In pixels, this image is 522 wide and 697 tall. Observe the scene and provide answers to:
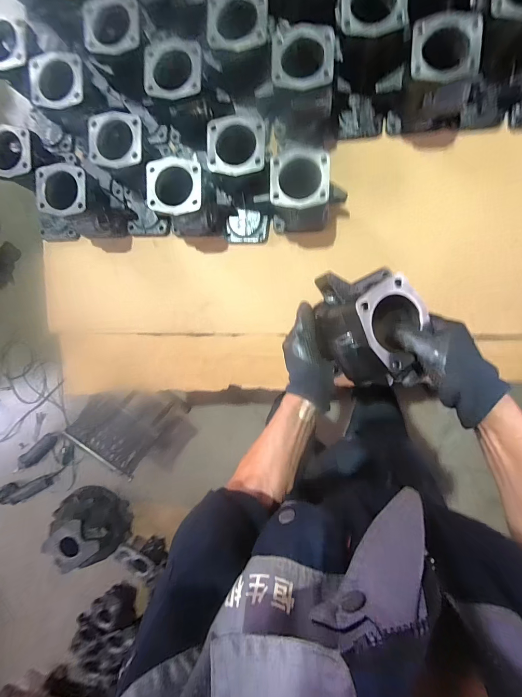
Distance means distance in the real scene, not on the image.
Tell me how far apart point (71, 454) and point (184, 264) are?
1335 millimetres

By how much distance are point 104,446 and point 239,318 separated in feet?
2.785

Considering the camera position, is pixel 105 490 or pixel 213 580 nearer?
pixel 213 580

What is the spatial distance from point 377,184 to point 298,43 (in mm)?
277

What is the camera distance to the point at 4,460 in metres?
1.532

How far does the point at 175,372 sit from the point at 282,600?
0.574 m

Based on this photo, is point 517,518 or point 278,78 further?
point 278,78

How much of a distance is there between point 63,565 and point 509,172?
2.105 m

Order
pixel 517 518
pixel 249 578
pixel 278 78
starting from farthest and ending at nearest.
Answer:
pixel 278 78, pixel 517 518, pixel 249 578

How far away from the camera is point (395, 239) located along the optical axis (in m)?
0.636

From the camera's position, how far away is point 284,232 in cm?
64.7

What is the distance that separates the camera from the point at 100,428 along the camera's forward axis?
3.790 ft

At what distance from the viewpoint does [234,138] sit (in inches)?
20.42

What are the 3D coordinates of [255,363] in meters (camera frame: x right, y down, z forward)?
(-0.014, 0.034, 0.693)

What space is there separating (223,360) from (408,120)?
61.5 centimetres

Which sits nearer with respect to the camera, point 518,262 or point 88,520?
point 518,262

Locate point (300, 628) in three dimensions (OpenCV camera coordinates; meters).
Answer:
(0.026, 0.183, 0.196)

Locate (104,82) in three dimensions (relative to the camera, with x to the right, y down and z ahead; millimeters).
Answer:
(-339, -574, 648)

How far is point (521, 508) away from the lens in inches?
12.28

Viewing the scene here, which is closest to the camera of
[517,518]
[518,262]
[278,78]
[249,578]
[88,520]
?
[249,578]

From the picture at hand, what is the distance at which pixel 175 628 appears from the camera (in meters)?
0.204

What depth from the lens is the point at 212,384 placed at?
28.15 inches

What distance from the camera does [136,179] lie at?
673 millimetres
